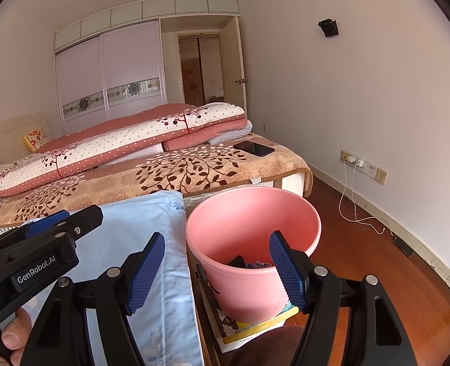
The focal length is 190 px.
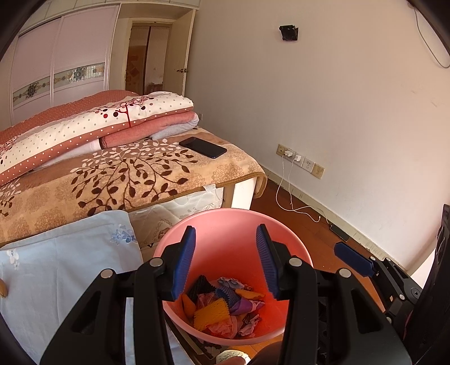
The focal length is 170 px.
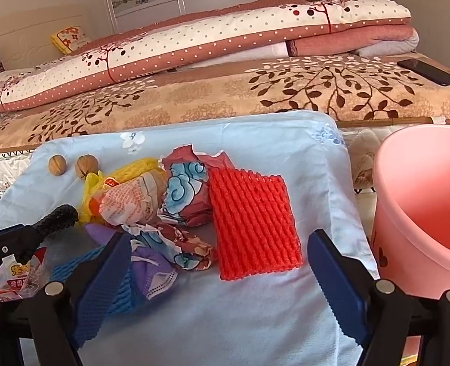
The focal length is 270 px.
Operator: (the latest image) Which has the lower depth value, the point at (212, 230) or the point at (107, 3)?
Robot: The point at (212, 230) is nearer the lens.
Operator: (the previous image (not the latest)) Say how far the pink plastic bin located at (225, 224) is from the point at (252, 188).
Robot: Looks like 30 centimetres.
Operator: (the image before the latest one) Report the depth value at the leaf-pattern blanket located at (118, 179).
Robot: It's 36 centimetres away.
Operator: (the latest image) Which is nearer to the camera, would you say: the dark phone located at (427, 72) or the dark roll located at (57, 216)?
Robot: The dark roll, by the look of it.
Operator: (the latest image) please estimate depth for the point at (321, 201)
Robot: The point at (321, 201) sits about 23 centimetres away.
